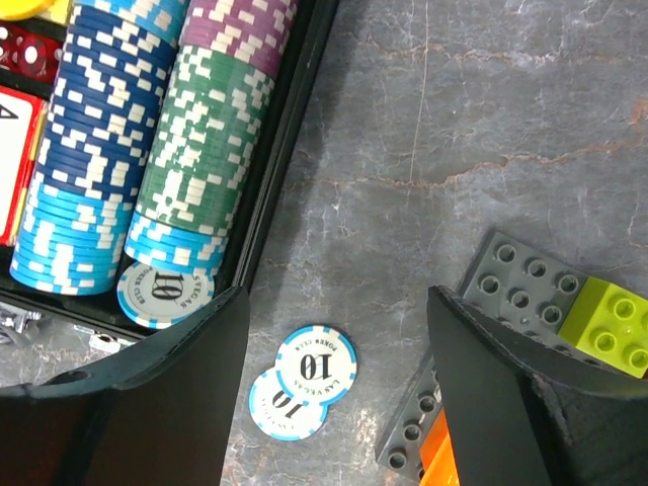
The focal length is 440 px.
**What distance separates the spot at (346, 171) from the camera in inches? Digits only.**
8.2

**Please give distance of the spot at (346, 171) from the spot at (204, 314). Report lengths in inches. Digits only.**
4.6

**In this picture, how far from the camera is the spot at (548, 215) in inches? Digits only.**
8.0

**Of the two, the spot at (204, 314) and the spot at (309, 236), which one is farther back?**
spot at (309, 236)

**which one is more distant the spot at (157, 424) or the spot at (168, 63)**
spot at (168, 63)

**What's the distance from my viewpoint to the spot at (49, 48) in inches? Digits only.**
7.4

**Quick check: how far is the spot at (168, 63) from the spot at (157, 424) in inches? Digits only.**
6.0

